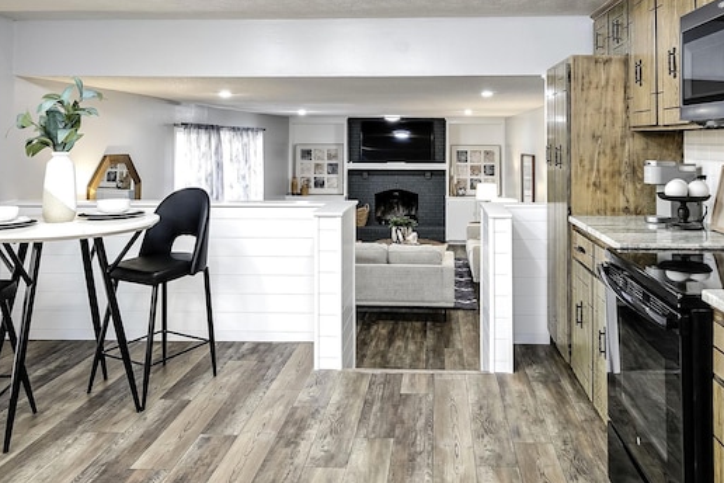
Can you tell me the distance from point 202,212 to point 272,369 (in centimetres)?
103

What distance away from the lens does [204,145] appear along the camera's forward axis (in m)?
7.96

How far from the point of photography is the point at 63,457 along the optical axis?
286cm

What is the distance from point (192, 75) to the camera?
4849 millimetres

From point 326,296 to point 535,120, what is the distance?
5.57 m

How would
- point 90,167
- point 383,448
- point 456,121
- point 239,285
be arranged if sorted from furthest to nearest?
point 456,121 → point 90,167 → point 239,285 → point 383,448

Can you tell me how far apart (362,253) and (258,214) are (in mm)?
1512

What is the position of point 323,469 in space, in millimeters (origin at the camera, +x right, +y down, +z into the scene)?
(-154, 913, 2739)

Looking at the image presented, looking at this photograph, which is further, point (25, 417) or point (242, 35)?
point (242, 35)

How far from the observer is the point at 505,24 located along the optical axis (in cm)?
457

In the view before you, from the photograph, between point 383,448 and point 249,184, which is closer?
point 383,448

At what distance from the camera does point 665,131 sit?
378 centimetres

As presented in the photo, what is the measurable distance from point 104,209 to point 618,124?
9.47 ft

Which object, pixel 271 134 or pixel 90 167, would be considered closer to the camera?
pixel 90 167

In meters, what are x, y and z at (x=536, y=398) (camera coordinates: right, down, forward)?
(0.91, 0.82, 3.56)

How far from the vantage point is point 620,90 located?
3.80m

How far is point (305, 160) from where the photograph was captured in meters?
11.8

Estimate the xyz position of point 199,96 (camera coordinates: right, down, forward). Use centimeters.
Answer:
(-163, -146, 677)

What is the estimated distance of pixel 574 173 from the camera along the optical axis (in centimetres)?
388

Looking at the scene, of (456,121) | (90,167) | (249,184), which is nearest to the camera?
(90,167)

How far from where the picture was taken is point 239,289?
4.68 meters

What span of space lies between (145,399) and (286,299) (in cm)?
143

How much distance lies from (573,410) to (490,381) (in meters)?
0.55
